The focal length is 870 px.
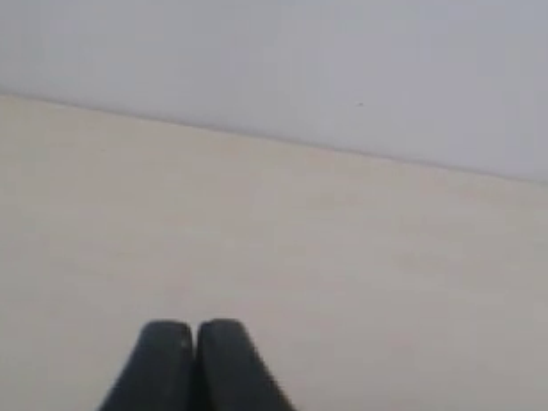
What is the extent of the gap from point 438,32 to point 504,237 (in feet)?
0.54

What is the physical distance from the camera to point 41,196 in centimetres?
66.1

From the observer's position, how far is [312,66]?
2.382 feet

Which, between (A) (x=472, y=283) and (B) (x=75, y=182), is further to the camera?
(B) (x=75, y=182)

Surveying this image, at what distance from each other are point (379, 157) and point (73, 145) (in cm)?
25.9

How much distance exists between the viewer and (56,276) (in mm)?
574

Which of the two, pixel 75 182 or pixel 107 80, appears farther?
pixel 107 80

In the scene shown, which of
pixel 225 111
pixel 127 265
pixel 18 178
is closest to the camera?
pixel 127 265

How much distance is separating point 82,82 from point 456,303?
0.40m

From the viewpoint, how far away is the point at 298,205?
2.201 feet

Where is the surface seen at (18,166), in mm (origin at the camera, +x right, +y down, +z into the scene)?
(-208, -31, 699)

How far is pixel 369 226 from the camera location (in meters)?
0.65

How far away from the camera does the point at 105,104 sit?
797 millimetres

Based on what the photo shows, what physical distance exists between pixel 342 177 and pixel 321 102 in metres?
0.07

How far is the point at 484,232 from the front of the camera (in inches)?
25.79

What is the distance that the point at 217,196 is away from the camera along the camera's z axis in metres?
0.67

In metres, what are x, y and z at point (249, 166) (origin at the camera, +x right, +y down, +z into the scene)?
(-0.020, -0.032, 0.722)

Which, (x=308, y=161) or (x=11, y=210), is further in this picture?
(x=308, y=161)

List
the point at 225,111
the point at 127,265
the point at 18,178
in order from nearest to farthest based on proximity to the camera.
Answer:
the point at 127,265 < the point at 18,178 < the point at 225,111

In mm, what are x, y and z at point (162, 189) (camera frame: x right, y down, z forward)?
(-87, -12, 679)

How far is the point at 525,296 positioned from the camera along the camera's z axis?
592mm

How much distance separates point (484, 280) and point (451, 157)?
0.535ft

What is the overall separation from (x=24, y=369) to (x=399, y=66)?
38.0 cm
